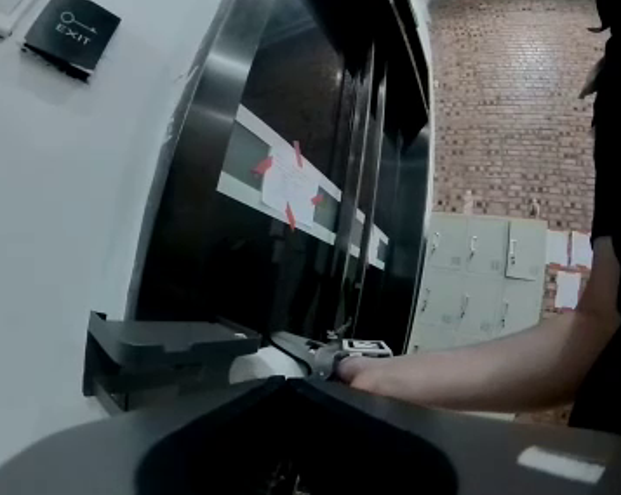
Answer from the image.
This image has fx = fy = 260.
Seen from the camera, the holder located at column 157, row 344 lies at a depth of 18 centimetres.
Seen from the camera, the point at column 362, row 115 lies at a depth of 124 centimetres.
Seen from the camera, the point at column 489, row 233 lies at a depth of 188 centimetres.
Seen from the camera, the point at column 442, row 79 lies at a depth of 246 centimetres.
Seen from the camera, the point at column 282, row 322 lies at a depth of 89 centimetres.
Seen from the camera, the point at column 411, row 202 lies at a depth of 199 centimetres.
